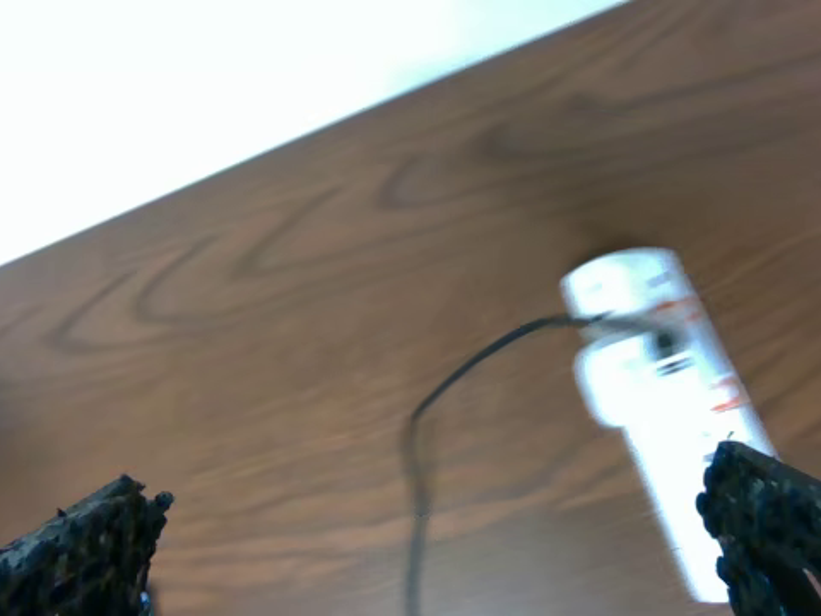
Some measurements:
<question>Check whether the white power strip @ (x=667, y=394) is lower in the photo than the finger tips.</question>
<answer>No.</answer>
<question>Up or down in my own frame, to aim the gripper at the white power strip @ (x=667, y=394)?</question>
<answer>Down.</answer>
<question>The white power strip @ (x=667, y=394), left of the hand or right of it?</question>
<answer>Right.</answer>
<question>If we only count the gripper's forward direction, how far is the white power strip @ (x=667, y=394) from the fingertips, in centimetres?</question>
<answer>18.5 centimeters.</answer>
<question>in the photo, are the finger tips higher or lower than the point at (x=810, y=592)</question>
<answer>Higher.</answer>
